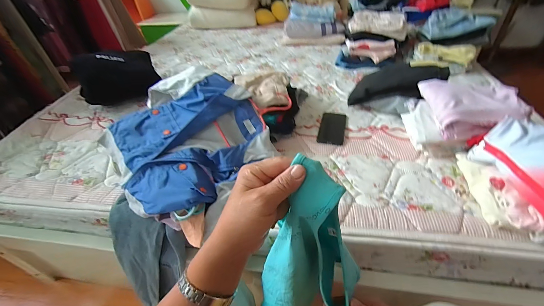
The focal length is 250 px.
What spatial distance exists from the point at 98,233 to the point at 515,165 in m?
0.951

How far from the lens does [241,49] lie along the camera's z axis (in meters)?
1.363

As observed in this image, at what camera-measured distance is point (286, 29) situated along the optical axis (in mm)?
1334

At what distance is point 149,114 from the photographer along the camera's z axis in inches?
24.94

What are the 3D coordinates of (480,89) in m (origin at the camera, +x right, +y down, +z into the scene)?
(0.552, -0.169, 0.650)

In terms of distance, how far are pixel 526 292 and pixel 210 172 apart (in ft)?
2.467

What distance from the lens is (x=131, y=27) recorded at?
1393mm

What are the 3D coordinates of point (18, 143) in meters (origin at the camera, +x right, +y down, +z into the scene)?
(-0.721, -0.028, 0.699)

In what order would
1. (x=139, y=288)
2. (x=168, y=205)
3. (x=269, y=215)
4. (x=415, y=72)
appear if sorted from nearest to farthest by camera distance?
(x=269, y=215) → (x=168, y=205) → (x=139, y=288) → (x=415, y=72)

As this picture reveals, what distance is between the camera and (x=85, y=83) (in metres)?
0.813

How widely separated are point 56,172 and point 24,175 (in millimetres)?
66

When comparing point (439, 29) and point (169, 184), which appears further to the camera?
point (439, 29)

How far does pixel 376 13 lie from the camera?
1055 mm

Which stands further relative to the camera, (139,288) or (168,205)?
(139,288)

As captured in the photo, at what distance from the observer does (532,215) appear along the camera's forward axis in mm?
466

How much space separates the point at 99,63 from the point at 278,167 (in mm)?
912

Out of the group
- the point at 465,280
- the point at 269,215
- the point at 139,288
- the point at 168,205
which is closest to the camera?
the point at 269,215

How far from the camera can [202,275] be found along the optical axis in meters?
0.254

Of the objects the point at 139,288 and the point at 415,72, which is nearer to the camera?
the point at 139,288

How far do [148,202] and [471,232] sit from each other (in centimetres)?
66.0

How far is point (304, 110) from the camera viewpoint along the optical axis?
0.854 m

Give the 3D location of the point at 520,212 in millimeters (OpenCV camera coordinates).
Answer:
(481, 114, 475)

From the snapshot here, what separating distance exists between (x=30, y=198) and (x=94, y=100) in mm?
392
